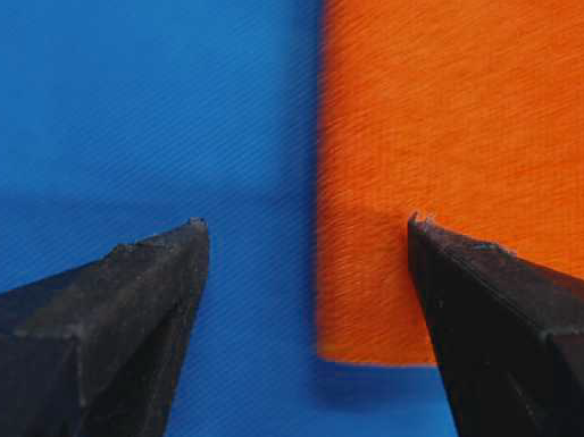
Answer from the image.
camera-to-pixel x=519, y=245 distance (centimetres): 17.7
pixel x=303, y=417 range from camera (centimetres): 17.6
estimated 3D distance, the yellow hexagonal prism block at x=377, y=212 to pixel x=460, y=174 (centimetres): no yellow hexagonal prism block in this image
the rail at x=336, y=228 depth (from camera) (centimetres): rail not found
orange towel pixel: x=391, y=285
